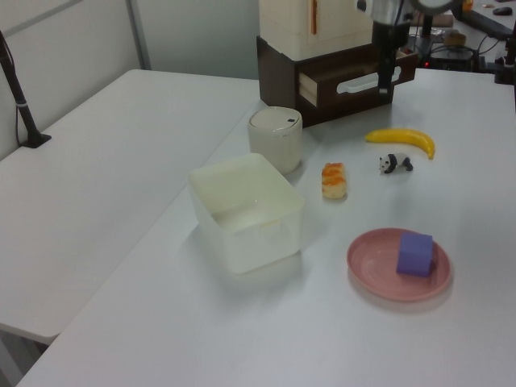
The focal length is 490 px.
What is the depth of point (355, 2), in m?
1.039
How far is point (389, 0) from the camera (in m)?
0.947
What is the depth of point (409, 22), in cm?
100.7
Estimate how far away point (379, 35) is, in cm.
100.6
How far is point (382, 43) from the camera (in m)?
1.011
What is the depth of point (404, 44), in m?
1.016
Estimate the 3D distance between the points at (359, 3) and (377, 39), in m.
0.089
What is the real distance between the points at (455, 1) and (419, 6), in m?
0.058
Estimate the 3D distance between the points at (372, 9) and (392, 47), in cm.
8.8
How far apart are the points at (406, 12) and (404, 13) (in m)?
0.005
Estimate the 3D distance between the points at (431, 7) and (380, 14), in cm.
14.5
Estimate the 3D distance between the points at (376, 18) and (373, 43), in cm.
5.9
